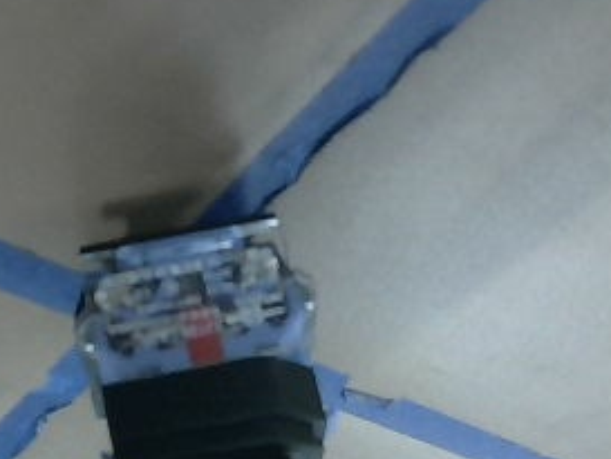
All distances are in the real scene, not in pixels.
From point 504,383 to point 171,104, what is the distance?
12.0 cm

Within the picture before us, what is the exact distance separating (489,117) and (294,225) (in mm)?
38

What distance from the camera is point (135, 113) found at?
164mm

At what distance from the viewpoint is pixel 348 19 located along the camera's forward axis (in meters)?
0.162

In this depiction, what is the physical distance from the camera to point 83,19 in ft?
0.493

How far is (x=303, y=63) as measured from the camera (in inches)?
6.53

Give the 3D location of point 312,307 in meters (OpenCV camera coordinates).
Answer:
(0.001, 0.012, 0.165)

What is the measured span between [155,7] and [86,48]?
0.012 metres

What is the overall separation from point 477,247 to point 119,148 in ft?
0.251

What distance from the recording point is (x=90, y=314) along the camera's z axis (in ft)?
0.523

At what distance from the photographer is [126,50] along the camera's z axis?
0.156m

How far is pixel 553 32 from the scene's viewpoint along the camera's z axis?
0.174 meters

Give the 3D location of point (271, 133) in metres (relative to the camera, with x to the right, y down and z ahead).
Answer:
(-0.006, -0.016, 0.174)

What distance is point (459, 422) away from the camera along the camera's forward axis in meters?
0.253

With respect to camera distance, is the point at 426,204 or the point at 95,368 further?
the point at 426,204

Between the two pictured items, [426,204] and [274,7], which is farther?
[426,204]

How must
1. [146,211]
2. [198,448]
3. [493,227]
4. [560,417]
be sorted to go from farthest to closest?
1. [560,417]
2. [493,227]
3. [146,211]
4. [198,448]

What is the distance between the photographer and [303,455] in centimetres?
15.7

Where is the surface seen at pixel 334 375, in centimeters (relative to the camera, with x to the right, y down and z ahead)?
(0.6, 3.2, 22.7)

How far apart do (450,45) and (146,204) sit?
56 mm

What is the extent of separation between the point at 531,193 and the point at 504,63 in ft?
0.108

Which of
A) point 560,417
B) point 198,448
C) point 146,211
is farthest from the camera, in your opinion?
point 560,417

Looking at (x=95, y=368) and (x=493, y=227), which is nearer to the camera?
(x=95, y=368)
